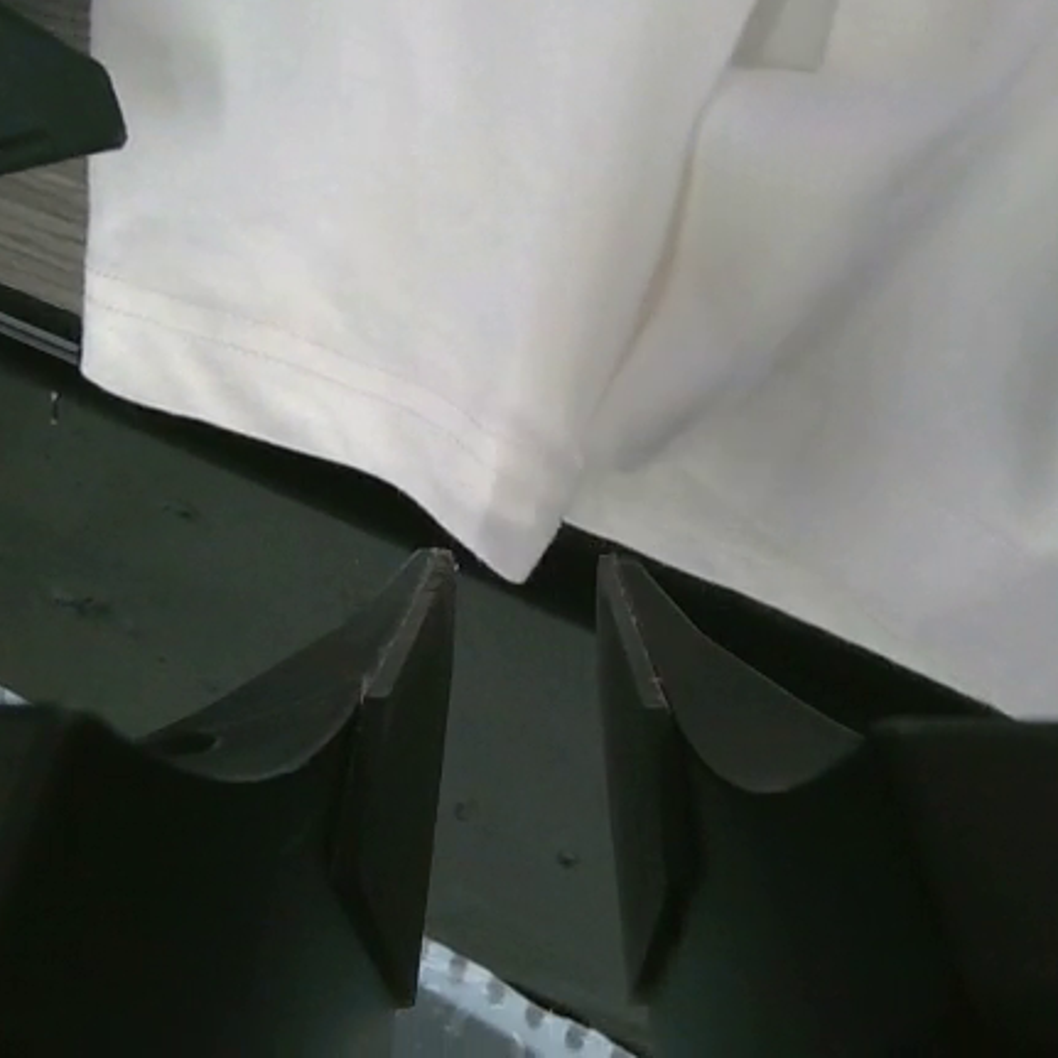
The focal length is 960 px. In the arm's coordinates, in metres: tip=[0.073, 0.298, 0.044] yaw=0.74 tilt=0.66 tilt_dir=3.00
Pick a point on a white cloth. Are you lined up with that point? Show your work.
White cloth: pixel (843, 241)
Spot straight below the gripper: (600, 508)
Gap right in the picture ≈ 0.037 m
Gap up in the picture ≈ 0.052 m
Picture right, in the arm's axes = (cos(yaw), sin(yaw)) = (cos(0.74), sin(0.74)) = (0.738, 0.674)
Picture up, in the arm's axes = (-sin(yaw), cos(yaw)) = (-0.674, 0.738)
Move = gap right × picture right + gap up × picture up = 0.037 × (0.738, 0.674) + 0.052 × (-0.674, 0.738) = (-0.008, 0.063) m
Goal = tip + move = (0.073, 0.298) + (-0.008, 0.063) = (0.065, 0.361) m
Distance to move = √((-0.008)² + 0.063²) = 0.064 m
Lined up (within 0.02 m)? 0.064 ≥ 0.02, so no
